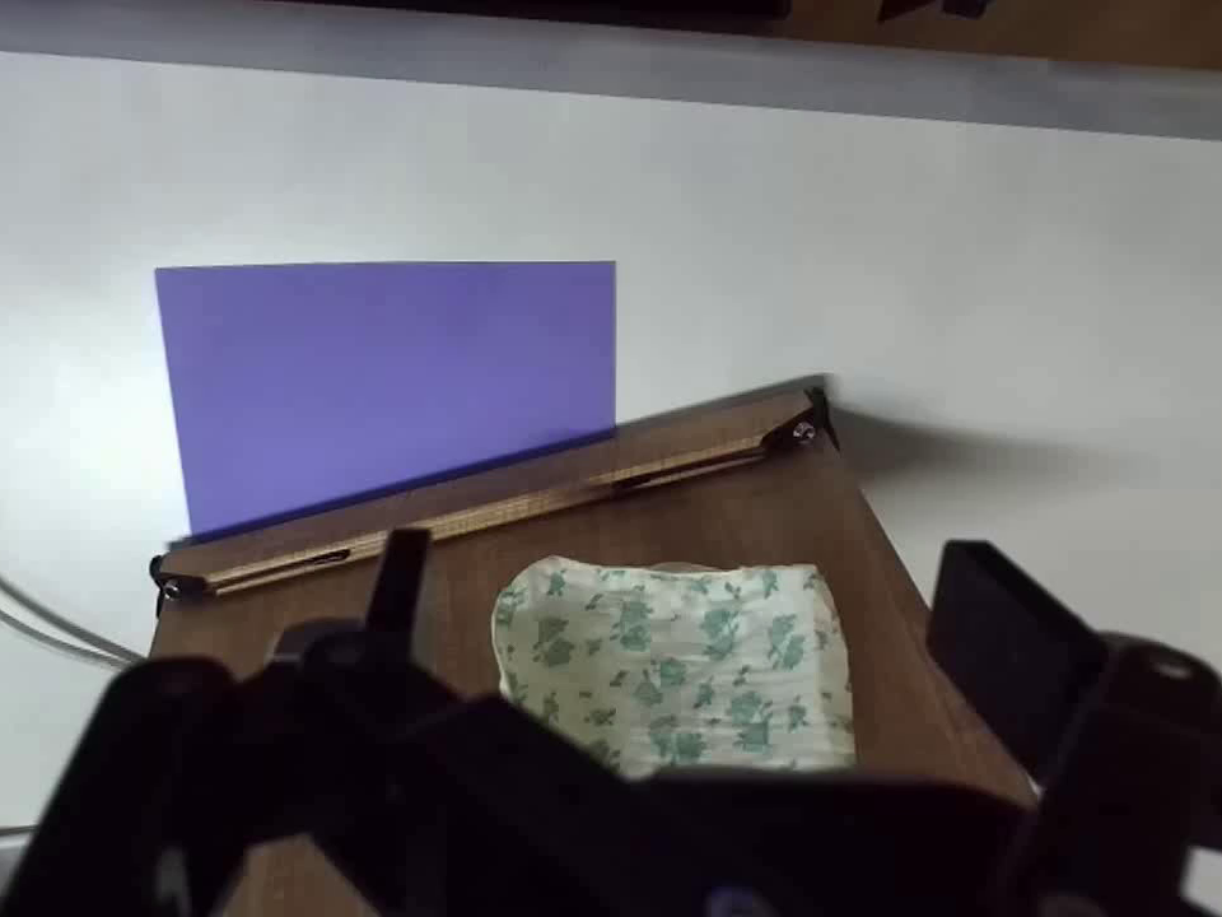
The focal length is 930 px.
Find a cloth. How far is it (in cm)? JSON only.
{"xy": [674, 648], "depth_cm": 42.4}
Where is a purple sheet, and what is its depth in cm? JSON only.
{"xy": [393, 381], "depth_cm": 54.0}
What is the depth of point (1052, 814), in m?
0.082
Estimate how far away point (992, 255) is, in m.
0.515
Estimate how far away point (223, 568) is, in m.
0.531
